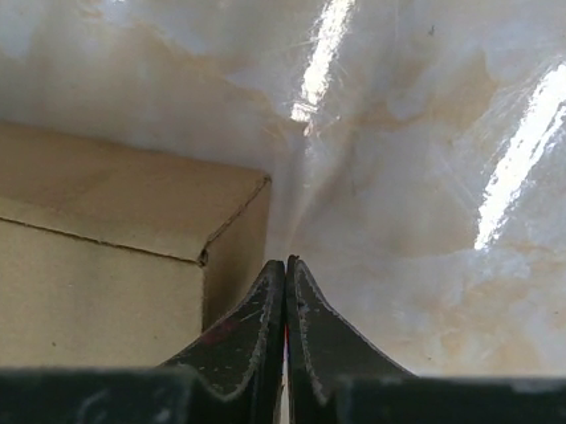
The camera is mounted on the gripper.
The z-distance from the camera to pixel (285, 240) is 16.4 centimeters.
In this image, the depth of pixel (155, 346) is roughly 12.4 centimeters.
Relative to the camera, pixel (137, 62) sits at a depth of 15.3 centimeters.
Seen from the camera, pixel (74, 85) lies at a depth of 16.1 centimeters.
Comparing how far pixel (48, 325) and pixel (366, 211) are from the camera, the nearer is pixel (48, 325).
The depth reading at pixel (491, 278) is 15.2 centimeters.
